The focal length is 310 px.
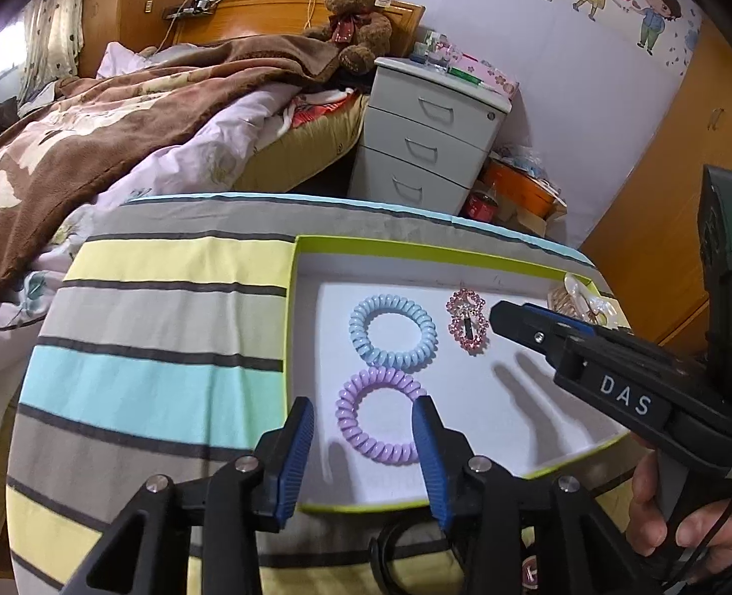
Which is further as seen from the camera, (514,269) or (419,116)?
(419,116)

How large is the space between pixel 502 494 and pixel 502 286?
8.07 inches

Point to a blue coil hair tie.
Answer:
(394, 332)

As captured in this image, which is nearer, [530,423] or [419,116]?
[530,423]

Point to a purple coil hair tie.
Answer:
(379, 414)

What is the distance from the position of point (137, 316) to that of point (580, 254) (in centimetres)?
48.4

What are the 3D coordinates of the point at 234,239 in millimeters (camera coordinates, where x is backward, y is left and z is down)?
(-214, 98, -45)

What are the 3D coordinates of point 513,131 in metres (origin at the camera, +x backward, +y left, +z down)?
(-1.047, -0.606, -0.704)

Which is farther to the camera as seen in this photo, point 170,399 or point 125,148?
point 125,148

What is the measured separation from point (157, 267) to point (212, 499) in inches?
7.21

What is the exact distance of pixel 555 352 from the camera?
0.392 feet

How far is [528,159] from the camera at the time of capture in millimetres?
1034

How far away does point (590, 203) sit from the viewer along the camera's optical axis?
1076 millimetres

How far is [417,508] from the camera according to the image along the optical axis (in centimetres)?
12.7

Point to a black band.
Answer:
[406, 573]

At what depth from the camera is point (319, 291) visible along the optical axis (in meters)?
0.20

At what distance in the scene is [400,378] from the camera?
164mm

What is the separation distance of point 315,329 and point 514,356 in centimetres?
14.1

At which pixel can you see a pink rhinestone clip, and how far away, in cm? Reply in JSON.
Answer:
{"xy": [467, 322], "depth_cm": 20.8}

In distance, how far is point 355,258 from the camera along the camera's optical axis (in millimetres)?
201

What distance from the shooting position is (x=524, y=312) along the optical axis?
141 millimetres
